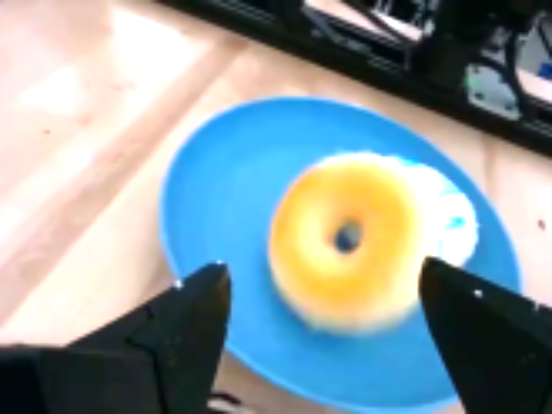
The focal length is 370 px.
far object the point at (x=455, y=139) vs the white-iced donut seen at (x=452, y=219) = The point at (x=455, y=139)
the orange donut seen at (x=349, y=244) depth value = 17 cm
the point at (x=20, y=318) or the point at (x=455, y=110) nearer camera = The point at (x=20, y=318)
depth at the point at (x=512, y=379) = 7 cm
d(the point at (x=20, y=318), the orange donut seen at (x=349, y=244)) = 14 cm
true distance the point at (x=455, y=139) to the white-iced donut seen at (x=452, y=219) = 14 cm
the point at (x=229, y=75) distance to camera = 29 cm
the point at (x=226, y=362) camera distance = 15 cm
